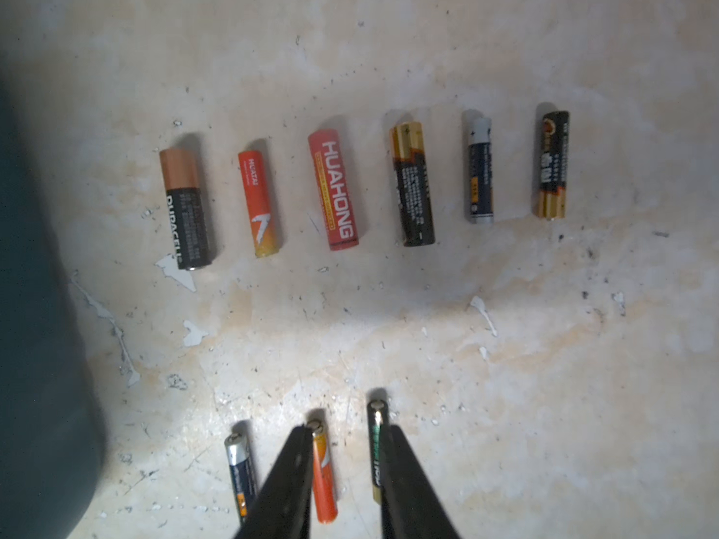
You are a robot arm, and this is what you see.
| depth at the spot at (292, 299) | 15 cm |
| measured distance the spot at (292, 299) to the spot at (206, 179) | 6 cm |
| true distance the spot at (303, 336) to the spot at (540, 362) | 11 cm |
| measured distance the spot at (48, 205) to the spot at (291, 260) | 11 cm |
| the spot at (48, 205) z distance from camera | 14 cm |
| the spot at (291, 260) observed depth | 15 cm |
| the spot at (206, 179) depth from viewpoint | 14 cm |
